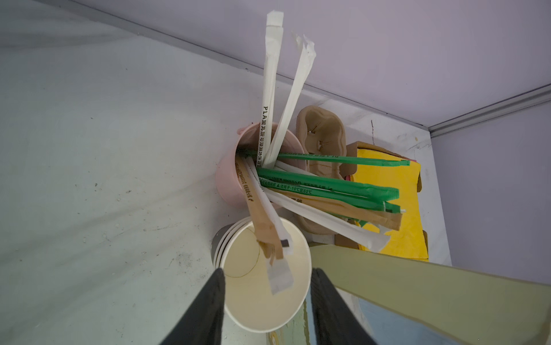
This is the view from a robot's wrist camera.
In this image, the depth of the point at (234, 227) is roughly 0.186 meters.
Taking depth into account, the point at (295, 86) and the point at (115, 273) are 0.295 meters apart.
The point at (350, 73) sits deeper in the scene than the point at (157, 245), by 0.158 meters.
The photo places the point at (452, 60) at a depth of 0.383 meters.
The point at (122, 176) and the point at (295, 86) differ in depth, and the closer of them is the point at (295, 86).
